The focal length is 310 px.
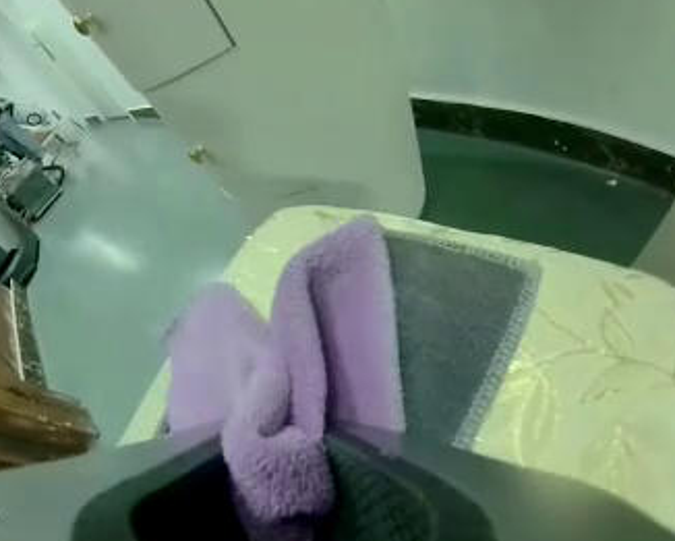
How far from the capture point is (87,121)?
2.63 meters

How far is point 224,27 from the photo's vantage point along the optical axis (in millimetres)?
248

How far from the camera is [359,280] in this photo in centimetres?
12.3

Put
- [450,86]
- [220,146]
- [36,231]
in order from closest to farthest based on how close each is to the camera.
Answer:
[220,146] < [450,86] < [36,231]

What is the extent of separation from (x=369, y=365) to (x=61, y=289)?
1.58 meters

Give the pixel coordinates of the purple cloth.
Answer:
[313,336]

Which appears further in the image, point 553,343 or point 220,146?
point 220,146

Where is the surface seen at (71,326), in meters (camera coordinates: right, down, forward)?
(-1.003, 0.217, 0.920)

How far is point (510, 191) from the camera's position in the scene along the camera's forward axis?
2.142 feet

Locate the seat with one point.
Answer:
(603,355)

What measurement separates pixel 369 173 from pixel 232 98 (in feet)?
0.76

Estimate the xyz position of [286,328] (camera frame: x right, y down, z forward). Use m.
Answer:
(-0.018, 0.021, 0.109)

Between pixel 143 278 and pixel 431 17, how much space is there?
1.10 m

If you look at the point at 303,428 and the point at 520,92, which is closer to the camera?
the point at 303,428

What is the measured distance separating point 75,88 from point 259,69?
316.4 centimetres

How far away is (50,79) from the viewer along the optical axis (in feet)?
6.58

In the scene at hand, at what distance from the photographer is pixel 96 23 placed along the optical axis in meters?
0.22

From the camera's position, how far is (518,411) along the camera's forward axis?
3.81 inches

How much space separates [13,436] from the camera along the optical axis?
42.5 centimetres
